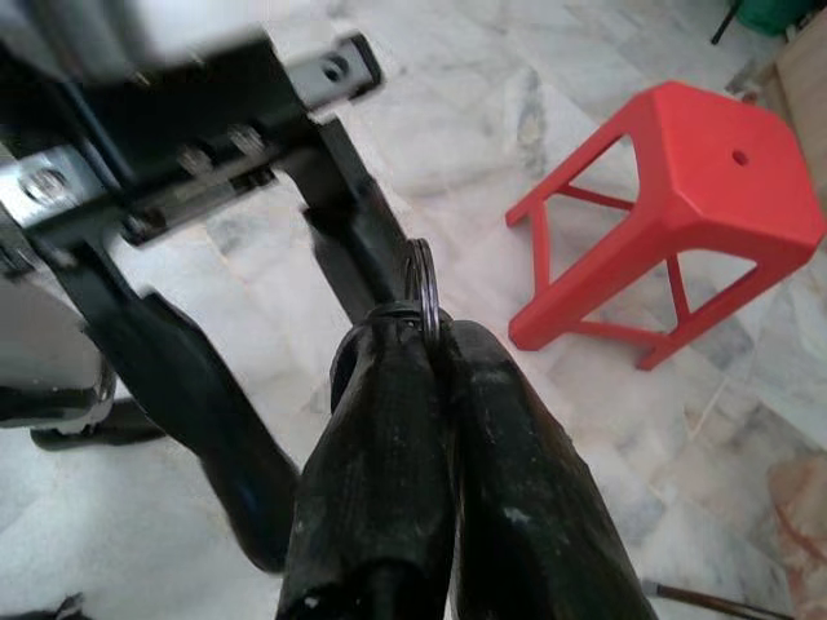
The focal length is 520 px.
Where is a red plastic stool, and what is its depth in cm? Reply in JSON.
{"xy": [721, 171], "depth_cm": 72.4}
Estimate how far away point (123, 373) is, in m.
0.113
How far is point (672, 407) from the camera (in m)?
1.036
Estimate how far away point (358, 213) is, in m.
0.141
